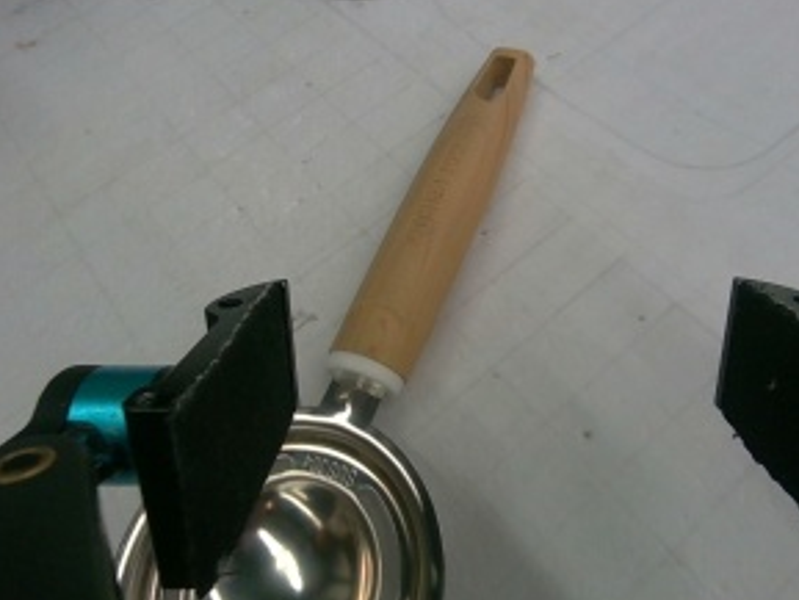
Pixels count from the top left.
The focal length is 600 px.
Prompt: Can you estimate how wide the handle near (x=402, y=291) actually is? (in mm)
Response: 20 millimetres.

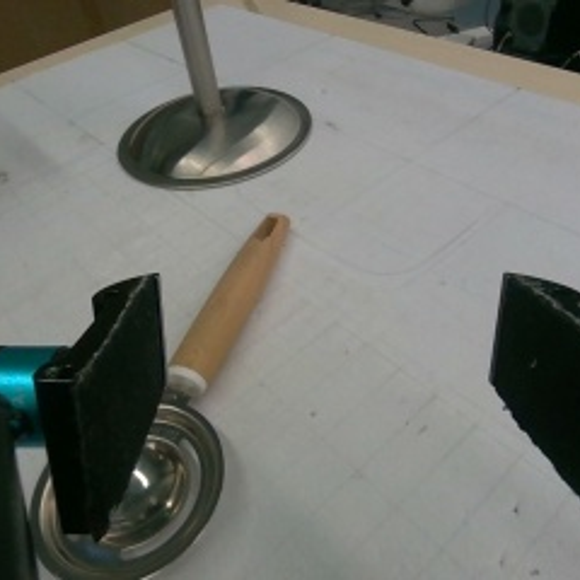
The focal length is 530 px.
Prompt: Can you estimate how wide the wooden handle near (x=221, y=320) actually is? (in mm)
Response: 21 millimetres.

